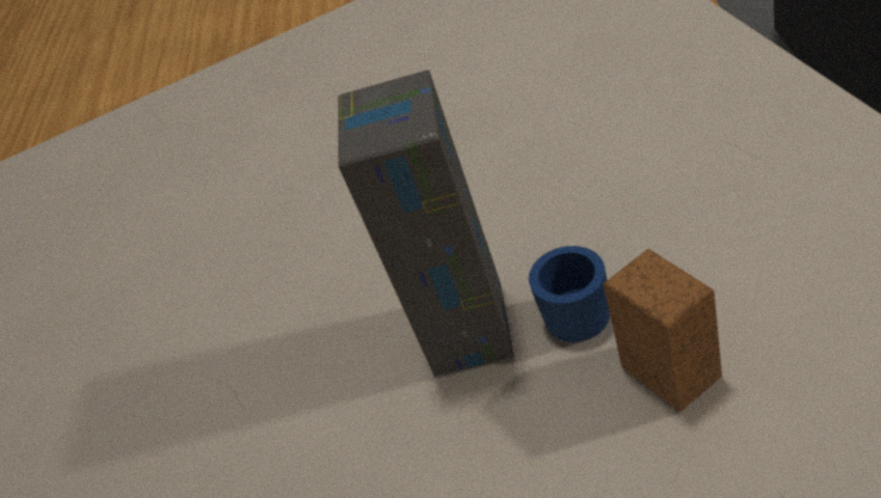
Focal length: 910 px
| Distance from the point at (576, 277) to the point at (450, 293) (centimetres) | 6.4 |
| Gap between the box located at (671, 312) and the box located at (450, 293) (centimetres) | 4.5 |
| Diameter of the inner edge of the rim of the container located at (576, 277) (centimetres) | 2.3 |
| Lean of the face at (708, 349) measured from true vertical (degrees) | 0 |
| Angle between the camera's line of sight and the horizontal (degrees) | 43 |
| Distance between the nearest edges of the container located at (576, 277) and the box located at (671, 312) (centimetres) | 1.7 |
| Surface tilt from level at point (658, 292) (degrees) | 0 |
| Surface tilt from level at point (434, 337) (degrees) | 90 |
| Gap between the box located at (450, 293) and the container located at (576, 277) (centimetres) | 1.4 |
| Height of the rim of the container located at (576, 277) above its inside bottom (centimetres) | 2.1 |
